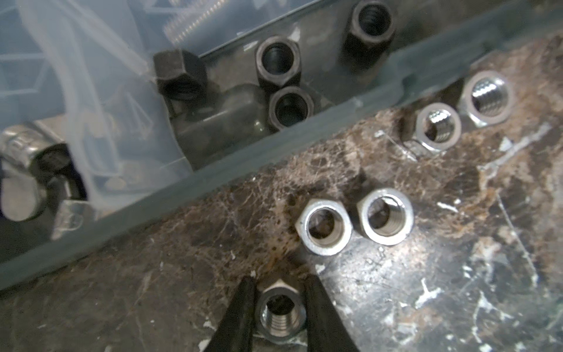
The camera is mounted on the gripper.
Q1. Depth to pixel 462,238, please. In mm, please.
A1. 98 mm

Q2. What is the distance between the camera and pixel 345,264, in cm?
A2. 9.9 cm

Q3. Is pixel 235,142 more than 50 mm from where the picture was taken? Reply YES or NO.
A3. YES

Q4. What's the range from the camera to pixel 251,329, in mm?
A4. 84 mm

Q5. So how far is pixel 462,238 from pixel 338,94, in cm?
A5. 9.2 cm

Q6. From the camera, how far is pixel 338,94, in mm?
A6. 101 mm

